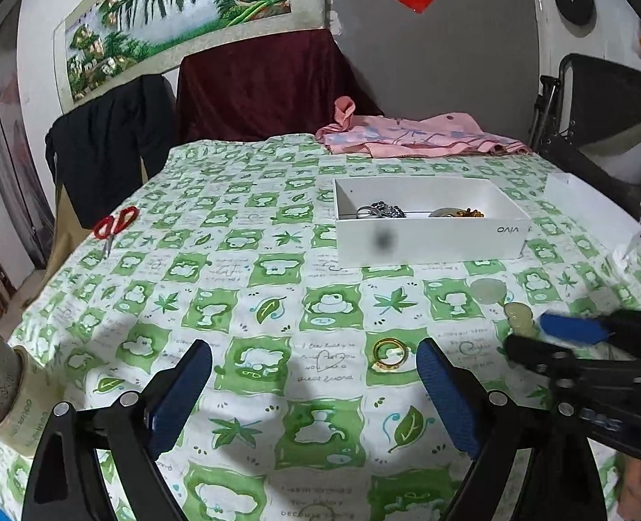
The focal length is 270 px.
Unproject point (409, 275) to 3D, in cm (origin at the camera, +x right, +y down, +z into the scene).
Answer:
(7.2, 1.2, 21.4)

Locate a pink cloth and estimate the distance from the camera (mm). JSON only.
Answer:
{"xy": [420, 141], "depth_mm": 501}

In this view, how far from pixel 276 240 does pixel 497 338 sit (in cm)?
21.4

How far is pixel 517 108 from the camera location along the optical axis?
67.4 cm

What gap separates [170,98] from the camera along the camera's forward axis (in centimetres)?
69.0

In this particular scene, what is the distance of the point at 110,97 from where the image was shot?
580mm

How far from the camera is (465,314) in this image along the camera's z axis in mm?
176

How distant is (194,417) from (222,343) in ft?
0.190

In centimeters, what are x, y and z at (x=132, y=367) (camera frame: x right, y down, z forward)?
(-13.6, 7.7, 15.3)

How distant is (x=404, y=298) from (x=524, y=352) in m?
0.097

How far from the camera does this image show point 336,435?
119mm

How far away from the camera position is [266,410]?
0.437 feet

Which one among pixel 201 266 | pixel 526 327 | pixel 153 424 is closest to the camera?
pixel 153 424

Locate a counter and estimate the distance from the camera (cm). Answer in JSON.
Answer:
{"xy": [269, 249], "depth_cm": 25.6}

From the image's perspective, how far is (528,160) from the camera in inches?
18.59

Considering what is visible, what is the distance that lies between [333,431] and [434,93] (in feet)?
3.069

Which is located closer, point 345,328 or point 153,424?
point 153,424

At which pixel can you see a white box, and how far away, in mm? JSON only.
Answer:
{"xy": [429, 238], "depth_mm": 210}

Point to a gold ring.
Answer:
[388,354]

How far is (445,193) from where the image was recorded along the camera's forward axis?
0.914ft

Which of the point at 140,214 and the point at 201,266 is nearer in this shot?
the point at 201,266
